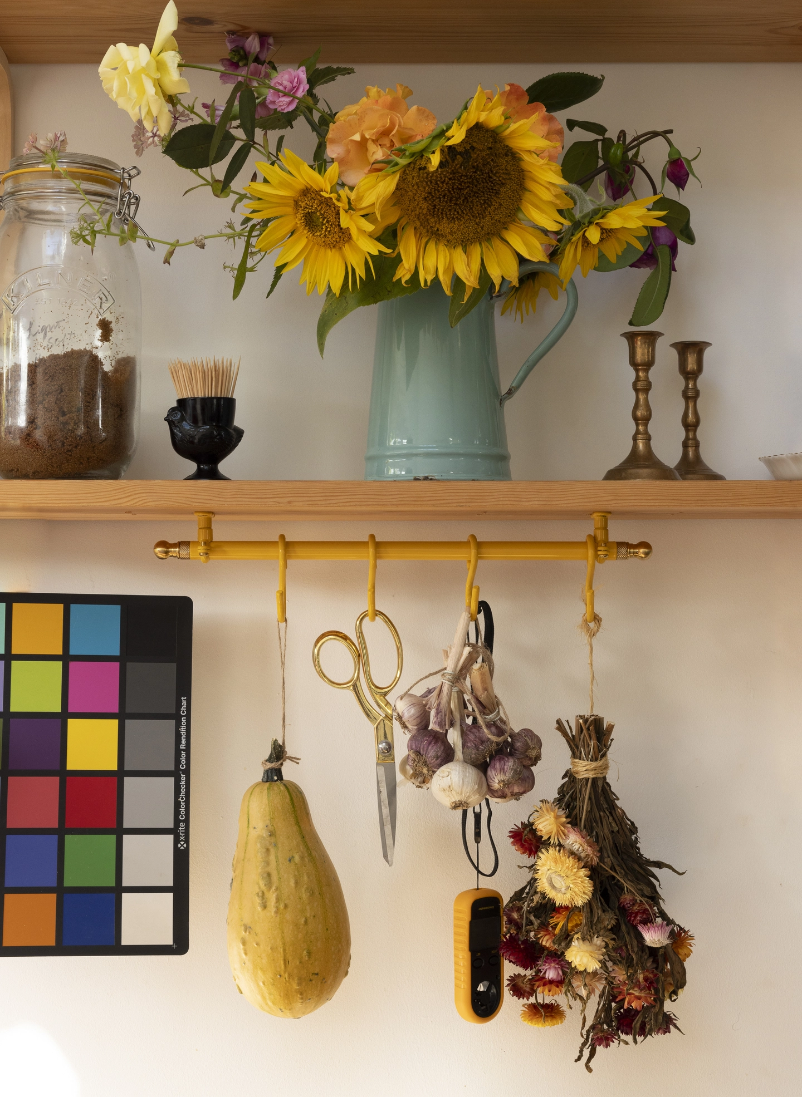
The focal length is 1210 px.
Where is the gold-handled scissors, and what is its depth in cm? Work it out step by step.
Pixel: (371, 713)
Edge pixels: (358, 616), (391, 862)
Size in the image = sqrt((391 - 358)^2 + (862 - 616)^2) = 248 px
Physical size ≈ 19.2 cm
Depth = focal length * physical size / size in the image = 1210 * 19.2 / 248 = 93.7 cm
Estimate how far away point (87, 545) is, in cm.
102.9
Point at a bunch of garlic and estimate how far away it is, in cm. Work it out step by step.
Pixel: (469, 733)
Edge pixels: (462, 614), (482, 798)
Size in the image = sqrt((482 - 462)^2 + (798 - 614)^2) = 185 px
Physical size ≈ 13.8 cm
Depth = focal length * physical size / size in the image = 1210 * 13.8 / 185 = 90.3 cm
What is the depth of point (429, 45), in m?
0.99
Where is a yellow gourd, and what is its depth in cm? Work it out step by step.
Pixel: (285, 906)
Edge pixels: (272, 772), (296, 1016)
Size in the image = sqrt((296 - 272)^2 + (1016 - 772)^2) = 245 px
Physical size ≈ 18.1 cm
Depth = focal length * physical size / size in the image = 1210 * 18.1 / 245 = 89.4 cm
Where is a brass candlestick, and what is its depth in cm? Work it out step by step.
Pixel: (642, 415)
Edge pixels: (642, 331), (642, 478)
Size in the image = 478 - 331 = 147 px
Physical size ≈ 11.7 cm
Depth = focal length * physical size / size in the image = 1210 * 11.7 / 147 = 96.3 cm
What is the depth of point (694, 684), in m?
1.03
